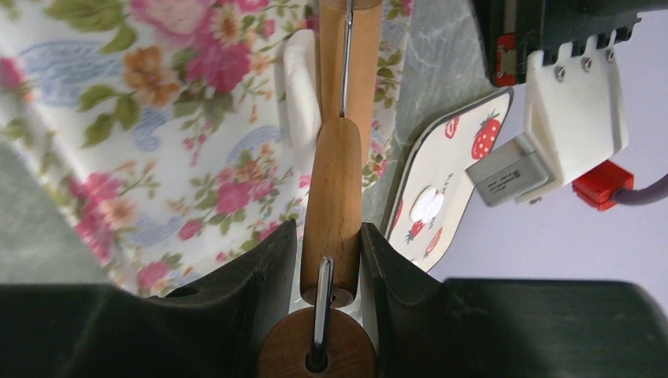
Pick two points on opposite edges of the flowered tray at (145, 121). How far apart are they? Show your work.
Actual size ≈ 13.4 cm
Opposite edges: (14, 148), (290, 148)
Size in the image = 290 - 14 = 276 px
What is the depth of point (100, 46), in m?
0.123
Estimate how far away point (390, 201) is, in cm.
39.2
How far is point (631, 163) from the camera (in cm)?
45.9
